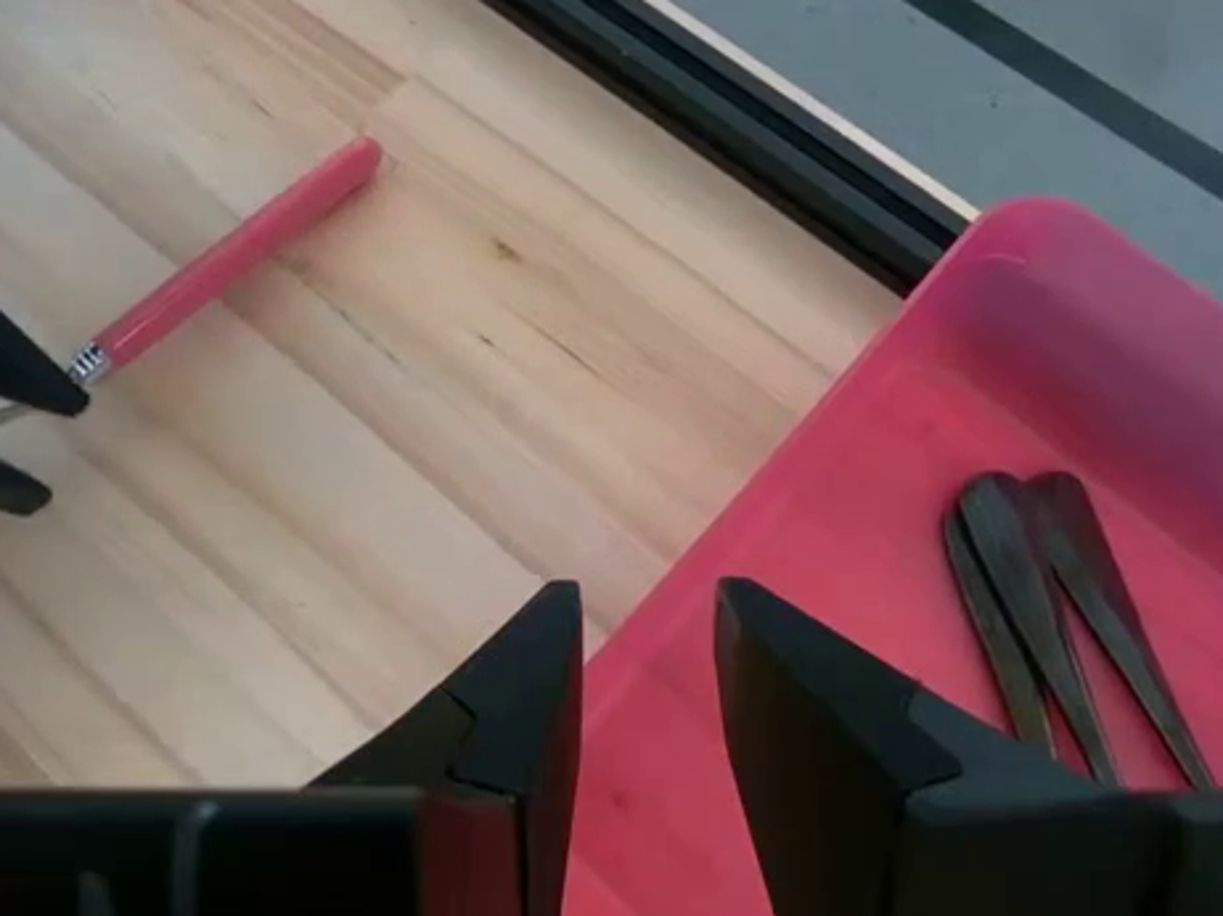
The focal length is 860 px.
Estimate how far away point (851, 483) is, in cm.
23.4
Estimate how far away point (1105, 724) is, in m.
0.21
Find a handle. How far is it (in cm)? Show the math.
Location: (303, 205)
Edge pixels: (105, 353), (379, 146)
Apparent span = √((379 − 105)² + (353 − 146)²) = 343 px
True span ≈ 9.9 cm
Distance = focal length × true span ÷ apparent span = 860 × 9.9 ÷ 343 = 24.8 cm
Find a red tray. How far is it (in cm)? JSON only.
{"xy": [1062, 361], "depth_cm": 21.6}
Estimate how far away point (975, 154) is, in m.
1.25
